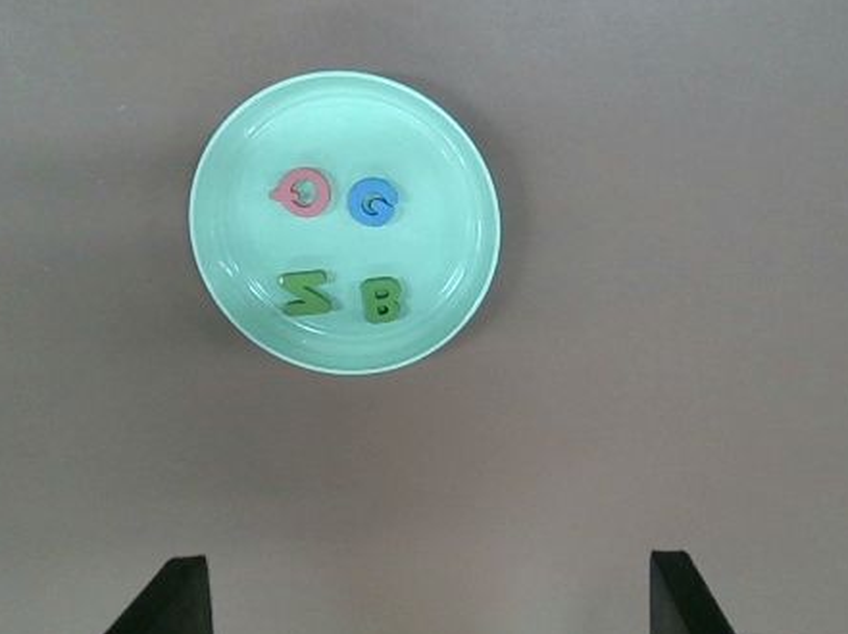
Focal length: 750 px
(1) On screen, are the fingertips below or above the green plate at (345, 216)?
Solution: The fingertips appear below the green plate at (345, 216) in the 2D image.
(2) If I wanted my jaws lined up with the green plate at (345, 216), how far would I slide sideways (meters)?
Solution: Looks like 0.075 m left.
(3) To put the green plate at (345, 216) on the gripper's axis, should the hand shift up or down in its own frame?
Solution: You'd move up.
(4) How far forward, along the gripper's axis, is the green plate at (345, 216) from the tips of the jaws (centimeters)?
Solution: Roughly 34.3 cm.
